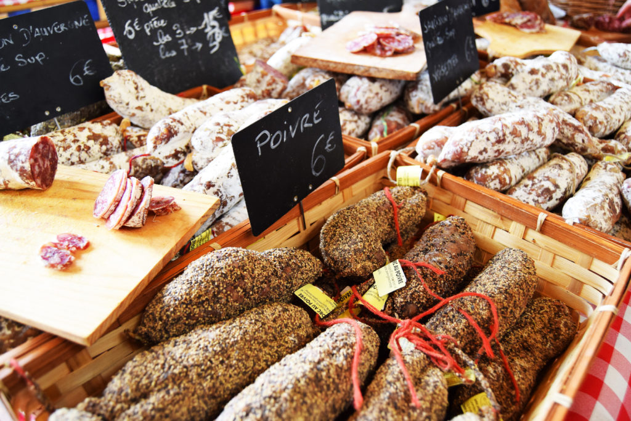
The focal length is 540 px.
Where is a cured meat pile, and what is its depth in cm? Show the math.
Pixel: (384, 41)
Edge pixels: (346, 44), (419, 37)
Span in the image = sqrt((419 - 346)^2 + (44 - 37)^2) = 73 px
Physical span ≈ 11.1 cm
Distance from the camera = focal length * physical span / span in the image = 540 * 11.1 / 73 = 82.1 cm
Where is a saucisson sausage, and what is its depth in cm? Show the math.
Pixel: (225, 289)
Edge pixels: (134, 331), (313, 256)
Span in the image = sqrt((313 - 134)^2 + (331 - 256)^2) = 194 px
Physical span ≈ 16.4 cm
Distance from the camera = focal length * physical span / span in the image = 540 * 16.4 / 194 = 45.6 cm
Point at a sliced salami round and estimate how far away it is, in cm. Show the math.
Pixel: (142, 205)
Edge pixels: (134, 227), (151, 177)
Span in the image = sqrt((151 - 134)^2 + (227 - 177)^2) = 53 px
Physical span ≈ 4.8 cm
Distance from the camera = focal length * physical span / span in the image = 540 * 4.8 / 53 = 48.9 cm
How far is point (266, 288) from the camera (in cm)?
47.6
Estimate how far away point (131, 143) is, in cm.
69.4
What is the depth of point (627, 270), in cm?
49.7
